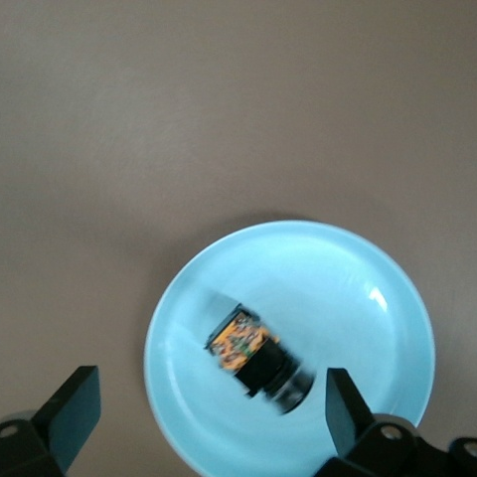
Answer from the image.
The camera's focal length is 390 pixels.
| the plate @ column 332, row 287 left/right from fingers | right 0.07 metres |
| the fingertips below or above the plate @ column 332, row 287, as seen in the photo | below |
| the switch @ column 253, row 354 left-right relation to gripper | right |
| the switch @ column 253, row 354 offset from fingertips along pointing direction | 0.07 metres |
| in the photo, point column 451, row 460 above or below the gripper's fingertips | below |
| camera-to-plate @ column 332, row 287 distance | 0.26 metres |
